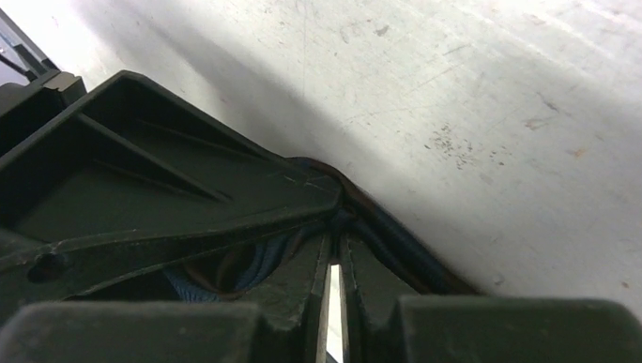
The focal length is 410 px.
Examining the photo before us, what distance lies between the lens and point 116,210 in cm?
11.7

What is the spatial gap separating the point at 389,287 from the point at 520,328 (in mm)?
57

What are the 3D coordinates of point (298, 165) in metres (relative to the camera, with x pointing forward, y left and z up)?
(0.139, 0.008, 0.005)

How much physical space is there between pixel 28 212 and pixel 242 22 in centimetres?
7.8

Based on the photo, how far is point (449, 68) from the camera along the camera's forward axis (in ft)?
0.26

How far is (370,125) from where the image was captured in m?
0.11

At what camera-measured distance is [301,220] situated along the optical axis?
127 millimetres

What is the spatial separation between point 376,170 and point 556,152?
5.3 centimetres

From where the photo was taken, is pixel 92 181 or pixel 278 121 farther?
pixel 278 121

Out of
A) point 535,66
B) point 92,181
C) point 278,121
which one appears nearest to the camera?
point 535,66

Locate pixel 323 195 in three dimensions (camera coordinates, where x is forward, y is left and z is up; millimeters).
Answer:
(130, -1, -4)

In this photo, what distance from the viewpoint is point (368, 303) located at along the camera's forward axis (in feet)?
0.26

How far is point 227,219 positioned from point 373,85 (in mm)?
56

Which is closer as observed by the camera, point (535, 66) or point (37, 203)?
point (535, 66)

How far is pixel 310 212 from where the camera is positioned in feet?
0.41

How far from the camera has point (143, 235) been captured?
0.349ft

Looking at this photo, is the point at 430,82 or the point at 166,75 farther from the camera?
the point at 166,75

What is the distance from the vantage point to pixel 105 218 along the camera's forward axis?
11.4 cm

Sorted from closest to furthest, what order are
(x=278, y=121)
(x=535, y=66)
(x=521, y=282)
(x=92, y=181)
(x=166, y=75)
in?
1. (x=535, y=66)
2. (x=521, y=282)
3. (x=92, y=181)
4. (x=278, y=121)
5. (x=166, y=75)

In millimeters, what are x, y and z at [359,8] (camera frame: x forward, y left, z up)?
(89, -9, 38)

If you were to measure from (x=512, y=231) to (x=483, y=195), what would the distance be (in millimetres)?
11

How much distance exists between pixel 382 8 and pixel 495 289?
80 millimetres

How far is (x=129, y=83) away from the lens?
133 mm
